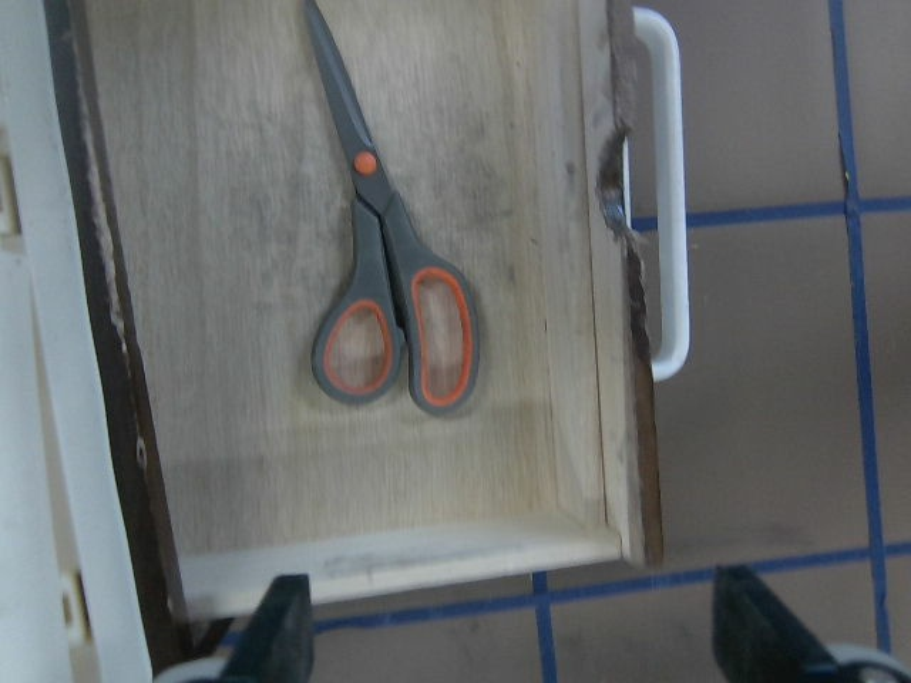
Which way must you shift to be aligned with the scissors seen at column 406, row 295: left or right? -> left
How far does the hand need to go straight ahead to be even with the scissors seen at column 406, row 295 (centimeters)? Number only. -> 14.8
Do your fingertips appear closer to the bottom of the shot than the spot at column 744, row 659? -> no
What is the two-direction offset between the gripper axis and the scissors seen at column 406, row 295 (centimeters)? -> left: 3.7, up: 6.5
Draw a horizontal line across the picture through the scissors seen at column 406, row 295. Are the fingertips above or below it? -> below
